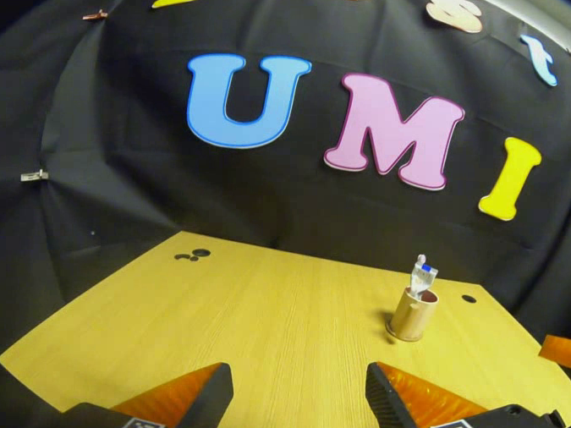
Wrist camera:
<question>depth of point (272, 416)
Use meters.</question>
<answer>About 0.252 meters from the camera.</answer>
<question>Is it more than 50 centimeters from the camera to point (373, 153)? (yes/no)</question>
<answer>yes</answer>
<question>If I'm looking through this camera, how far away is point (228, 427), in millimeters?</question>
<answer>Its depth is about 222 millimeters.</answer>
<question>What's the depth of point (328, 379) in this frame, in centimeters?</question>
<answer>Roughly 33.5 centimeters.</answer>
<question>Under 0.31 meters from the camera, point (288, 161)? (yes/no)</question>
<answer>no</answer>
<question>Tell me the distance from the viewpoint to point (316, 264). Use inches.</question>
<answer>That's 30.8 inches.</answer>
